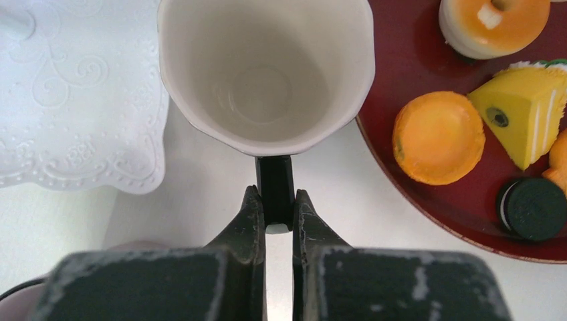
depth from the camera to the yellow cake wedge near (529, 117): 0.188 m
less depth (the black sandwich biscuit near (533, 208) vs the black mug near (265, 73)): the black mug
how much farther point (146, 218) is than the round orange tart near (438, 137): 0.028 m
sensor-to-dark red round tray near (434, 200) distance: 0.212 m
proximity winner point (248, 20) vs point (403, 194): point (248, 20)
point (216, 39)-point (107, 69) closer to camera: point (216, 39)
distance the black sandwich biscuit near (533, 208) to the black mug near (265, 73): 0.211 m
